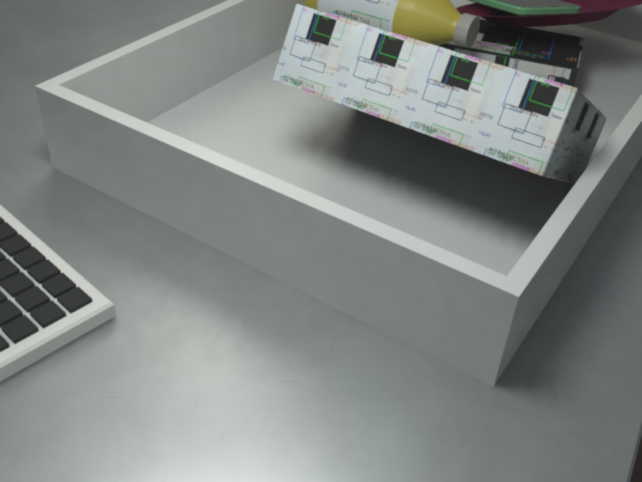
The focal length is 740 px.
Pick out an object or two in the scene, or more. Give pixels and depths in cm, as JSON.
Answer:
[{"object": "plate", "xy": [554, 18], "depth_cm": 73.2}, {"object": "bottle", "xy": [408, 18], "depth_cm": 70.6}, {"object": "box", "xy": [442, 93], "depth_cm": 51.7}]

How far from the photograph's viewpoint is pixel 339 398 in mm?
443

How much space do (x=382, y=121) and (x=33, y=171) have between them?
313 mm

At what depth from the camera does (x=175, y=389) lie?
444 millimetres

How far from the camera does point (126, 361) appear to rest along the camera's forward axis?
1.507ft

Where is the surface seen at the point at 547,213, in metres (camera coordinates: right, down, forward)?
(0.182, -0.022, 0.596)

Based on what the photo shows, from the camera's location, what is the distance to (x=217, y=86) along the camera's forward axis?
2.432 feet

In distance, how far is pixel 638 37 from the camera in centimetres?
87.1

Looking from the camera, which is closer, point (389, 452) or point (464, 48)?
point (389, 452)

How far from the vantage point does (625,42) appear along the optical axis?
0.869m

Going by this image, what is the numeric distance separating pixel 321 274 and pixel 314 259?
1.2cm

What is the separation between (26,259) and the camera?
0.504 metres

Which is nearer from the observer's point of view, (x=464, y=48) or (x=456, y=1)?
(x=464, y=48)

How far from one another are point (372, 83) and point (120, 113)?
0.187m

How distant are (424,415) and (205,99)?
41.0 centimetres

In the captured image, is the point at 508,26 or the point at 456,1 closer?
the point at 508,26

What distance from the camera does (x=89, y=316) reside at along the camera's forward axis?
470mm

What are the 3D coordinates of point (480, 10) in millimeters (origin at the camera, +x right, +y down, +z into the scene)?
(178, -257, 830)
